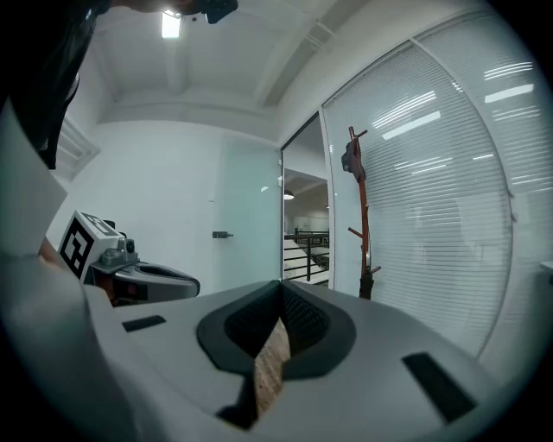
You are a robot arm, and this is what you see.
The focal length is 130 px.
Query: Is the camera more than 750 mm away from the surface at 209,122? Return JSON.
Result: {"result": true}
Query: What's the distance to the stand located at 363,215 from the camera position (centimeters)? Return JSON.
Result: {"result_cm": 61}
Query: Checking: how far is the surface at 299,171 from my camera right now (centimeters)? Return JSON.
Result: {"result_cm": 228}
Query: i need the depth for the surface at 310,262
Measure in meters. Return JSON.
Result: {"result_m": 2.35}
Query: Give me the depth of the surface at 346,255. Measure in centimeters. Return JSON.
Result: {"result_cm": 85}
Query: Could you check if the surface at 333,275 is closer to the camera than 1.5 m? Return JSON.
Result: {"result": true}
